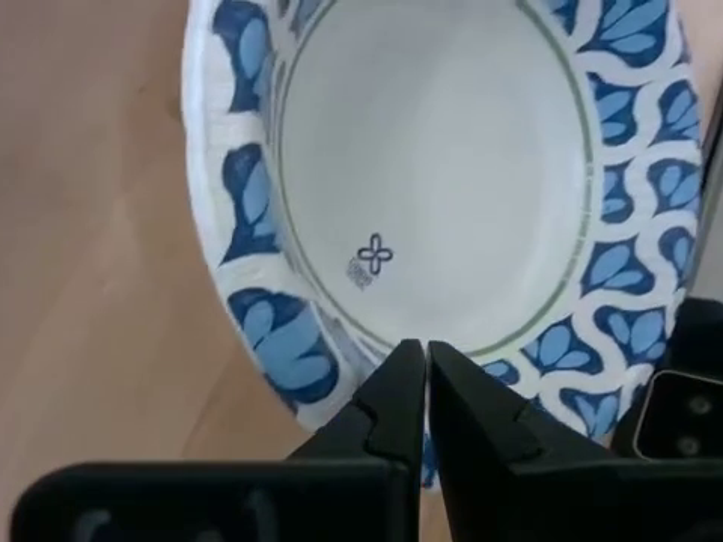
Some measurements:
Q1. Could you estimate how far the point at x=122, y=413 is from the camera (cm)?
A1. 12 centimetres

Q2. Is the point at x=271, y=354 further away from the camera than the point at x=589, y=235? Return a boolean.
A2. false

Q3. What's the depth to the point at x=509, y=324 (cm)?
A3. 17 centimetres

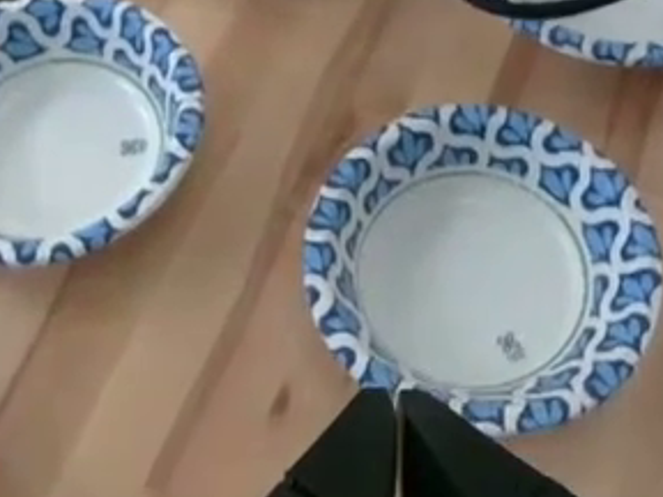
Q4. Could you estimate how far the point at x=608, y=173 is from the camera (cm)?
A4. 40 centimetres

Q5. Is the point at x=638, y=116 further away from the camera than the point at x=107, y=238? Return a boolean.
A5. true

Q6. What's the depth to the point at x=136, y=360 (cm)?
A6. 41 centimetres

